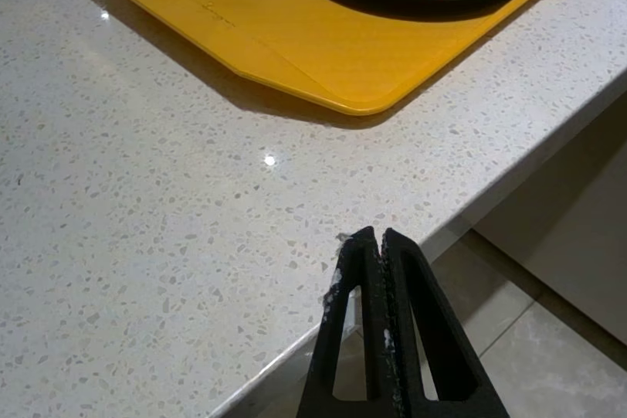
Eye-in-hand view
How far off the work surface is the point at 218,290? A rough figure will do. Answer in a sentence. Relative to the work surface, the height of the point at 218,290 is 0.00 meters.
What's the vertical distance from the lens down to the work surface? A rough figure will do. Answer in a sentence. The camera is 0.21 meters above the work surface.
